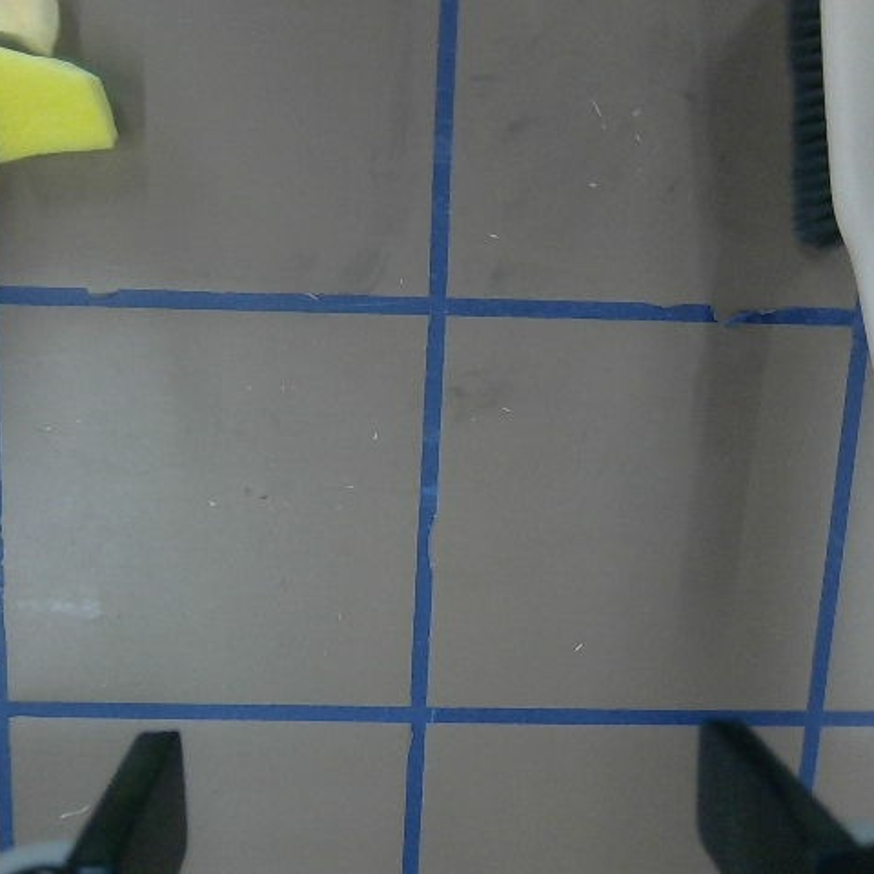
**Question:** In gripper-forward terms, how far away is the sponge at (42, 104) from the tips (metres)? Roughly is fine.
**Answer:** Estimated 0.27 meters.

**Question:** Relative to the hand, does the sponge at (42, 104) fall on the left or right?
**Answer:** left

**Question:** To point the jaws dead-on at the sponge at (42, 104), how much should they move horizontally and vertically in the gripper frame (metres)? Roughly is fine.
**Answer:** Go 0.17 meters to the left and 0.19 meters up.

